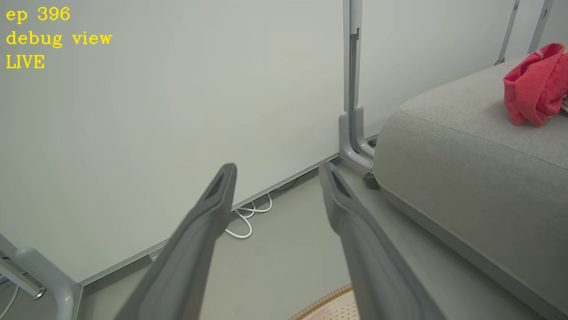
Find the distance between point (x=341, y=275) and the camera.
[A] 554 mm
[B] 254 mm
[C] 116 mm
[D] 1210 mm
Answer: [A]
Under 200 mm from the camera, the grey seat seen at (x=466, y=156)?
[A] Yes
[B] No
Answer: [B]
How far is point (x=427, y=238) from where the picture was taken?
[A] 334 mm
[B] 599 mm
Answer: [B]
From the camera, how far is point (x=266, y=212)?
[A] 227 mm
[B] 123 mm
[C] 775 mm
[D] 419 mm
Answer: [C]
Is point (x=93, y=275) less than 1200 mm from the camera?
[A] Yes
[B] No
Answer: [A]
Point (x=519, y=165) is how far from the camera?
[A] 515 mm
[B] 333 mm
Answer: [B]
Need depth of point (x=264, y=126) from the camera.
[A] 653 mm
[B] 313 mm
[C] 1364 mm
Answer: [A]
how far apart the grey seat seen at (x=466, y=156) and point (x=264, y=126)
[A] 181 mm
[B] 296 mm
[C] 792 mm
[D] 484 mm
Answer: [D]
